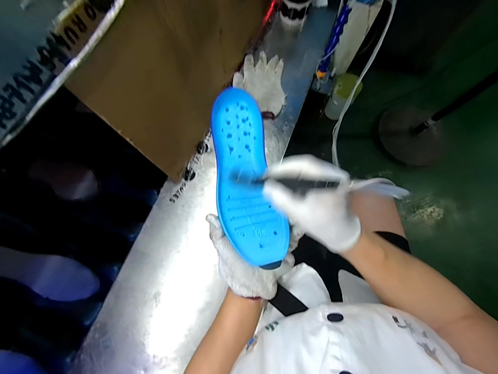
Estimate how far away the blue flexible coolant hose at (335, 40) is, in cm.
55.2
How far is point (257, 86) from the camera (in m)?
0.574
